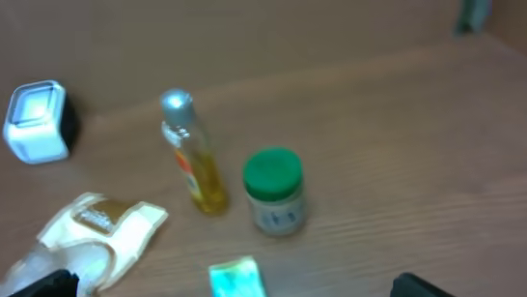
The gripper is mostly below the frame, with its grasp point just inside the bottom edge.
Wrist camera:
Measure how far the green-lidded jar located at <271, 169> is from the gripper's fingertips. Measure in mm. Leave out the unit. 250
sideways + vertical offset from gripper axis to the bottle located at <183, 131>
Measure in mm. 63 to the left; 25 down
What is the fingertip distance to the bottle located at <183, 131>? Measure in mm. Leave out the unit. 253
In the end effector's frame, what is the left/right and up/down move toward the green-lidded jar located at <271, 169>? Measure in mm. 30 to the right; 67 down
